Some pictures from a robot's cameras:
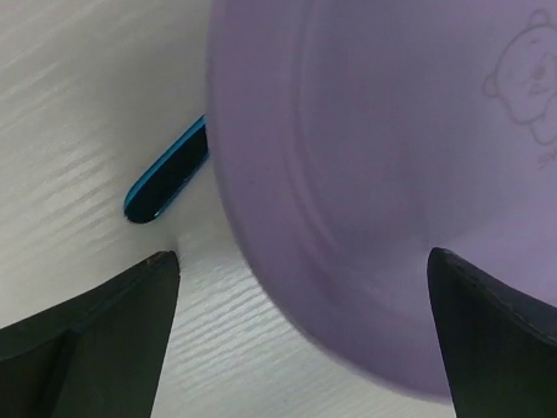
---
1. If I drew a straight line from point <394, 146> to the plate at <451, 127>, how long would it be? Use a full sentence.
The straight-line distance between point <394, 146> and the plate at <451, 127> is 19 mm.
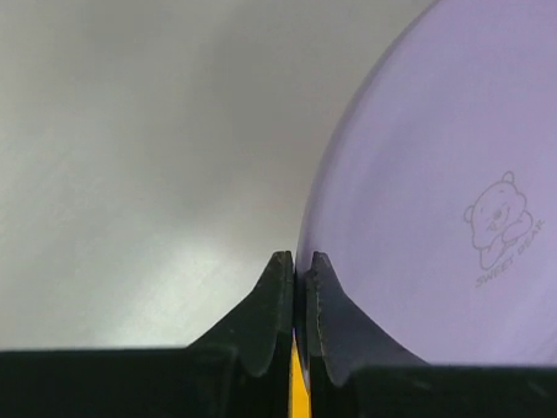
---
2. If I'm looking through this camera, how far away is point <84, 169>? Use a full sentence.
In this image, the depth of point <84, 169> is roughly 215 mm.
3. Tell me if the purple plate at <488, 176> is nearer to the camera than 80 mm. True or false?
False
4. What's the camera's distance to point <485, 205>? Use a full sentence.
The depth at point <485, 205> is 177 mm.
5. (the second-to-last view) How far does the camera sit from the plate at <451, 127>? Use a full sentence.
Relative to the camera, the plate at <451, 127> sits at a depth of 147 mm.
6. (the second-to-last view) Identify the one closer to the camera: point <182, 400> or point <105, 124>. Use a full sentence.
For point <182, 400> versus point <105, 124>, closer to the camera is point <105, 124>.
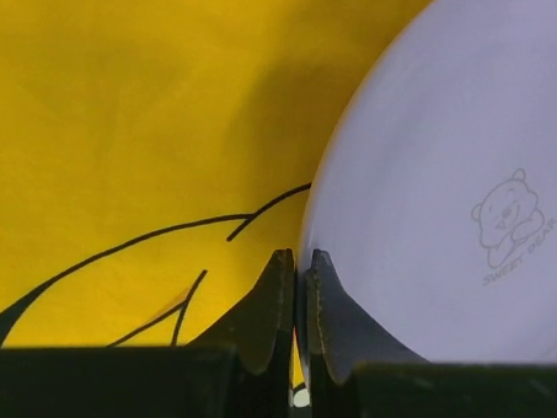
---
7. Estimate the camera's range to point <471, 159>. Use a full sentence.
Measured from the camera, point <471, 159> is 165 mm away.
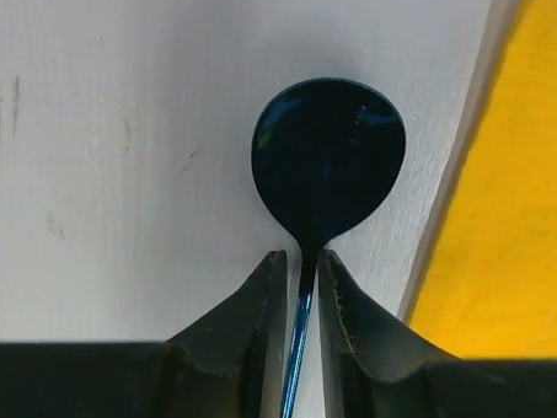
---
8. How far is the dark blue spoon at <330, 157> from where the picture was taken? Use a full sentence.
The dark blue spoon at <330, 157> appears at a camera distance of 126 mm.
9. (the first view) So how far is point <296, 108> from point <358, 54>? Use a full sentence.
The Euclidean distance from point <296, 108> to point <358, 54> measures 24 mm.
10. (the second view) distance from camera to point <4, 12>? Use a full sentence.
From the lens, point <4, 12> is about 188 mm away.
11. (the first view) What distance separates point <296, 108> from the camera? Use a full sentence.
The photo places point <296, 108> at a depth of 140 mm.
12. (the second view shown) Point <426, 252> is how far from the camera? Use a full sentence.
Looking through the camera, point <426, 252> is about 175 mm away.
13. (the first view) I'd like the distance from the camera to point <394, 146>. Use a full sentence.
The range from the camera to point <394, 146> is 147 mm.
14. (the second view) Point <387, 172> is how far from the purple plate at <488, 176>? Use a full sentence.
Between the purple plate at <488, 176> and point <387, 172>, the distance is 44 mm.
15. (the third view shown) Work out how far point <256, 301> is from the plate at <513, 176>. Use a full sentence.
A string stretched from point <256, 301> to the plate at <513, 176> would measure 122 mm.
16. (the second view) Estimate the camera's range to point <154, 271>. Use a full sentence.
Measured from the camera, point <154, 271> is 241 mm away.
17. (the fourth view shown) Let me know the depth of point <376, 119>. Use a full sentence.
Point <376, 119> has a depth from the camera of 123 mm.
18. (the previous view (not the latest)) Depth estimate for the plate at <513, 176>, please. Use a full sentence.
The plate at <513, 176> has a depth from the camera of 175 mm.
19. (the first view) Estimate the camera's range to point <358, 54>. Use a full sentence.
From where the picture was taken, point <358, 54> is about 137 mm away.
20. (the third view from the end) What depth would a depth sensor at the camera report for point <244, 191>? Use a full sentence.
From the lens, point <244, 191> is about 249 mm away.
